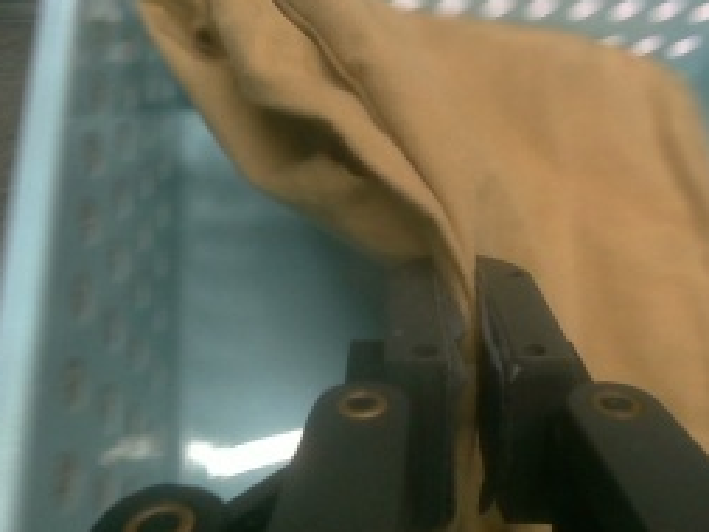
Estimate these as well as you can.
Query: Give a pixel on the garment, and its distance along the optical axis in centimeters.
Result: column 531, row 172, 18.0 cm
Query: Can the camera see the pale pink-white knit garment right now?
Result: No.
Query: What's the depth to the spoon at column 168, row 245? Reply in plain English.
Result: I can't answer that: there isn't a spoon in the photo.
